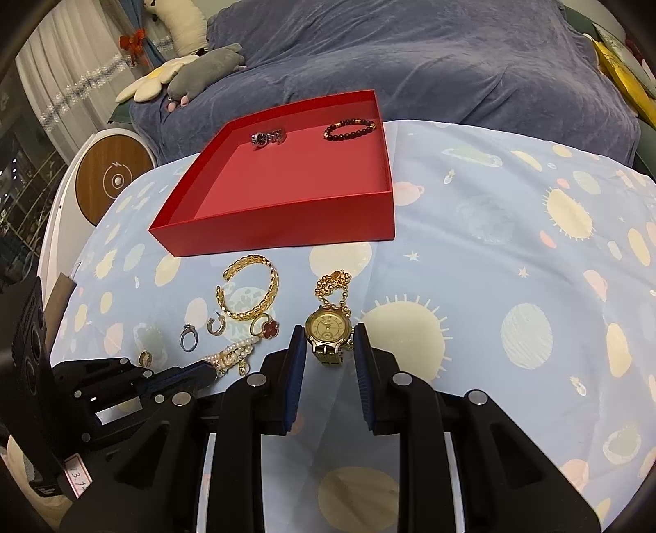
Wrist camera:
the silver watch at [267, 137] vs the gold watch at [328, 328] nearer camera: The gold watch
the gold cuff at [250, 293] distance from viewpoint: 0.203 m
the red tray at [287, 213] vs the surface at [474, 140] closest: The red tray at [287, 213]
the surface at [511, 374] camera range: 0.120 m
